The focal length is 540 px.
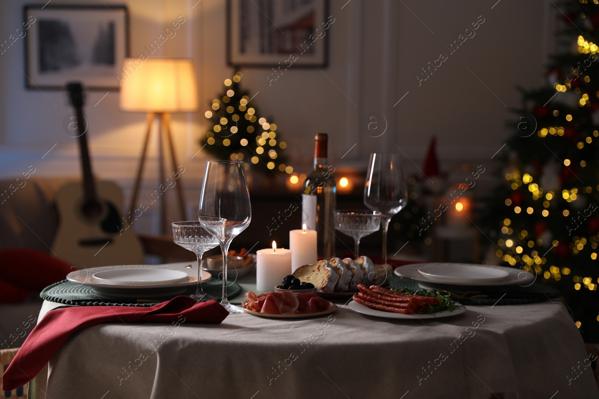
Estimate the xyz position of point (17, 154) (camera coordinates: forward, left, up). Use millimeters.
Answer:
(4273, 2225, 355)

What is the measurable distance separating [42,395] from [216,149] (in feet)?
10.2

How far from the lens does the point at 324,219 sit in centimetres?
153

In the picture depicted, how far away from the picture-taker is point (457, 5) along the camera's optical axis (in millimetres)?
4402

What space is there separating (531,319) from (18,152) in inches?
165

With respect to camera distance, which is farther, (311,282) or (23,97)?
(23,97)

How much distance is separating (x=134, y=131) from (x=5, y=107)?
3.30ft

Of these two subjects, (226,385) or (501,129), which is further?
(501,129)

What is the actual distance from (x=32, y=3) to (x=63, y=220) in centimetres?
200

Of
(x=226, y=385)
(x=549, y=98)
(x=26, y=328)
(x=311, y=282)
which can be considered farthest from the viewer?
(x=549, y=98)

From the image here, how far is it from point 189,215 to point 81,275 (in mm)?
3042

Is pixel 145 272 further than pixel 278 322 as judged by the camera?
Yes

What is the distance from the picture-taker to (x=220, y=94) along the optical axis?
425 centimetres

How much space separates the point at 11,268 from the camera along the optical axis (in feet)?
8.39

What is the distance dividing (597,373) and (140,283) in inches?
50.9

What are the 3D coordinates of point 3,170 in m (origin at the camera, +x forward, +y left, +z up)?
(4.27, 2.34, 0.23)

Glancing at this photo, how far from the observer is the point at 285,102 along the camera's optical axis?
4.39 metres

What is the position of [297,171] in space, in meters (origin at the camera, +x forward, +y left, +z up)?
(4.22, 0.02, 0.22)

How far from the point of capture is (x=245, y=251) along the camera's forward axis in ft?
5.53

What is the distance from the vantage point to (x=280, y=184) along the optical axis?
4.11m

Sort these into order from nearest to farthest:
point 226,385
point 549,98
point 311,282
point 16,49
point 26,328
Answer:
point 226,385, point 311,282, point 26,328, point 549,98, point 16,49

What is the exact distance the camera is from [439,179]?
13.3 ft

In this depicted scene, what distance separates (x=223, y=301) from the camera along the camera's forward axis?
4.07 ft
